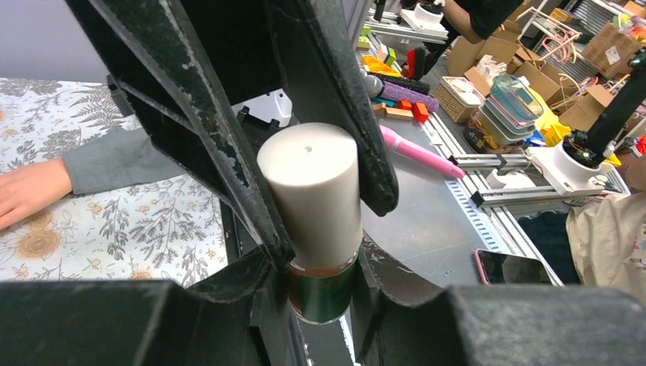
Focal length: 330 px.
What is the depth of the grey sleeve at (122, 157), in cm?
53.0
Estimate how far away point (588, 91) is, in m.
2.607
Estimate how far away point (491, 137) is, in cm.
230.6
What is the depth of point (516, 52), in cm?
306.0
